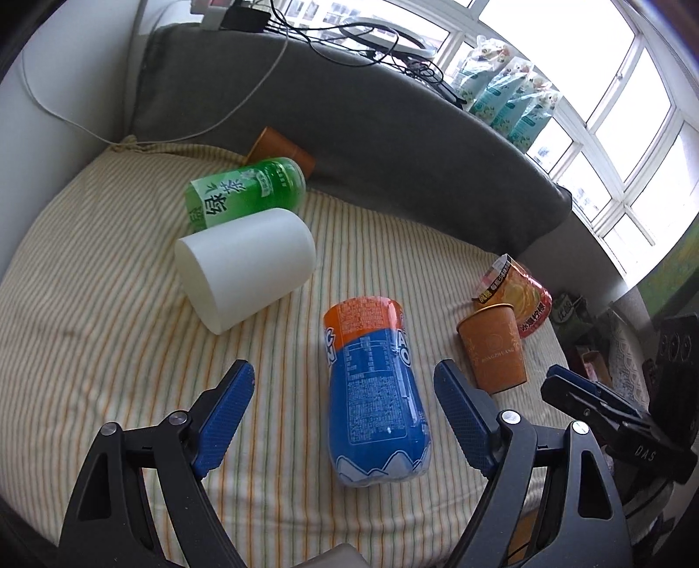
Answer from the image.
Would a depth camera at this viewpoint give the grey backrest at pixel x=392, y=130 a lesser depth reading than the blue-orange bottle at pixel x=375, y=397?
=> no
Tearing strips off a print of this image starting at its bottom, which of the white cup at pixel x=244, y=266 or the grey backrest at pixel x=392, y=130 is torn away first?
=> the white cup
A point further along the ray from the orange paper cup at pixel x=493, y=348 past the blue-orange bottle at pixel x=375, y=397 lies on which side of the blue-orange bottle at pixel x=375, y=397, right or left?
=> left
In a mirror-image copy of this photo, is the orange paper cup at pixel x=493, y=348 to the right or left of the green bottle at pixel x=244, y=192?
=> left
In a left-right mirrored copy of the photo, which side of the blue-orange bottle at pixel x=375, y=397 is the white cup at pixel x=244, y=266 on, left or right?
=> right
Which sideways nudge to the grey backrest at pixel x=392, y=130 is the risky one with the white cup at pixel x=244, y=266 nearby, left or right from the camera's view?
=> left
